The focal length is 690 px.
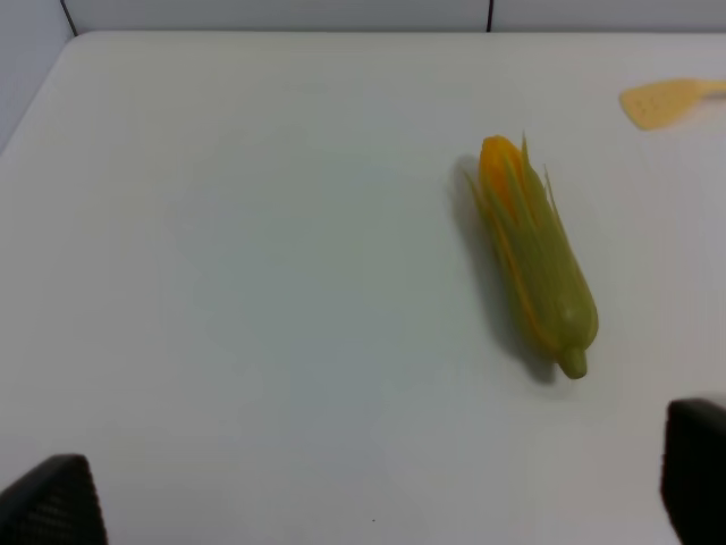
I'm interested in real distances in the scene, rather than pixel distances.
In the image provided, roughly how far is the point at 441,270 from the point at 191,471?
218mm

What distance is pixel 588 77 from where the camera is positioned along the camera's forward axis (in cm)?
63.9

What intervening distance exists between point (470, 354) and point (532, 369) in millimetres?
41

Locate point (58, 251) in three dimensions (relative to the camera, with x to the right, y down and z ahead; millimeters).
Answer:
(-232, -19, 518)

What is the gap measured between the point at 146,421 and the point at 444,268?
227 mm

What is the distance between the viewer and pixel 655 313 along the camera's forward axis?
18.36 inches

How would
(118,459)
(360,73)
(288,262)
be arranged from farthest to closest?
1. (360,73)
2. (288,262)
3. (118,459)

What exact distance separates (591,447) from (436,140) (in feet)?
0.964

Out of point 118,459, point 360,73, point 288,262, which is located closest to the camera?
point 118,459

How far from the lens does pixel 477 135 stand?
594 millimetres

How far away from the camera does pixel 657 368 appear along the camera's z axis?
44.1 centimetres

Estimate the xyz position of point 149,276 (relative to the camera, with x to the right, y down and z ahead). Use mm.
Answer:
(-160, 0, 501)

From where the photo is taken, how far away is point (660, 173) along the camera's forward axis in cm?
55.2

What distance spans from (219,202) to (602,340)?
1.003 ft

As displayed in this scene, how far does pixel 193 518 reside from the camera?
1.279 feet

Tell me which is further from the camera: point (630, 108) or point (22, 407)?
point (630, 108)

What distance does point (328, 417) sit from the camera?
0.428 metres

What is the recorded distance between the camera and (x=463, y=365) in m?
0.450

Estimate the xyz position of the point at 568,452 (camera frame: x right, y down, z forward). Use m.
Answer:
(0.118, 0.104, 0.409)

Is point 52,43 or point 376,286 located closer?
point 376,286

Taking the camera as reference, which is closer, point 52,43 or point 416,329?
point 416,329

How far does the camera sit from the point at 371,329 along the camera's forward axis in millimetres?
469

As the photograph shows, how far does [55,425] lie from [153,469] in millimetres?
72
